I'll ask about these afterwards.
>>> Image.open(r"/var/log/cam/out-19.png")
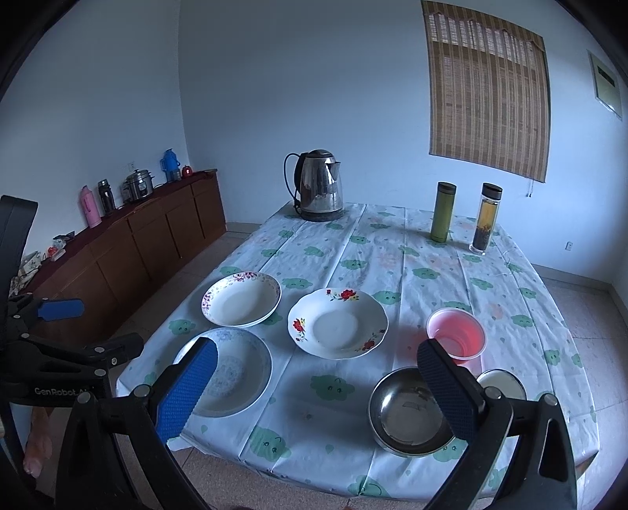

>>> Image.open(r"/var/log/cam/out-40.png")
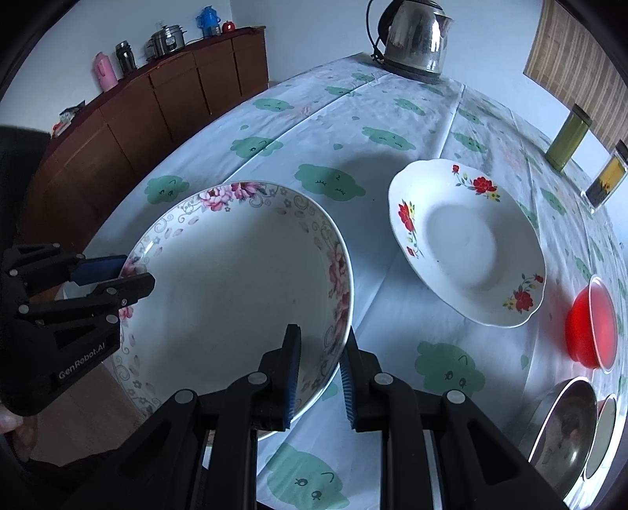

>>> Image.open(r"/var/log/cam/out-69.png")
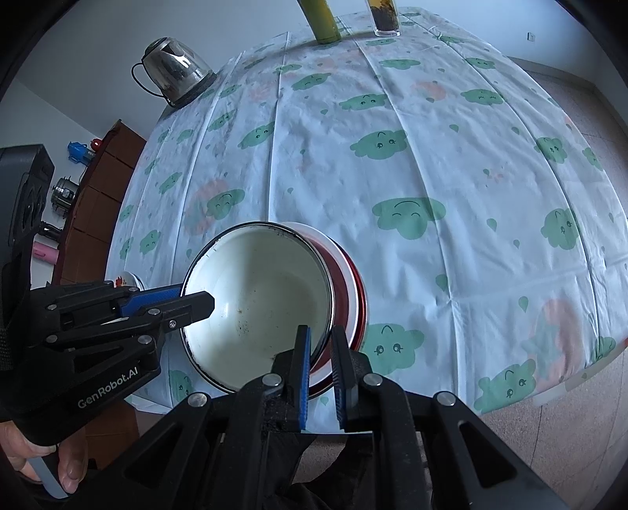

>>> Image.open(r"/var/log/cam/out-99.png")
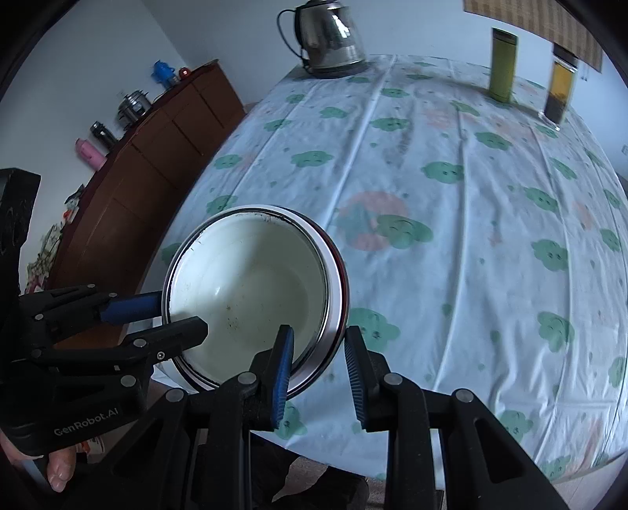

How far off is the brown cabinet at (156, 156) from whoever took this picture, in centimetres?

144.8cm

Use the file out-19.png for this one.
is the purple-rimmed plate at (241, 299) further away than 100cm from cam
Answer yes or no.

no

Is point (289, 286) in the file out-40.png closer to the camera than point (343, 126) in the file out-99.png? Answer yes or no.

yes

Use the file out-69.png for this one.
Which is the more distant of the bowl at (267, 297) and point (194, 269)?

the bowl at (267, 297)

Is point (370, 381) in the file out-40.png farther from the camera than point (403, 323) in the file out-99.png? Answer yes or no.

no

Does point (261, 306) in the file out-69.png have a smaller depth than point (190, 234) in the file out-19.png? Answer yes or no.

yes

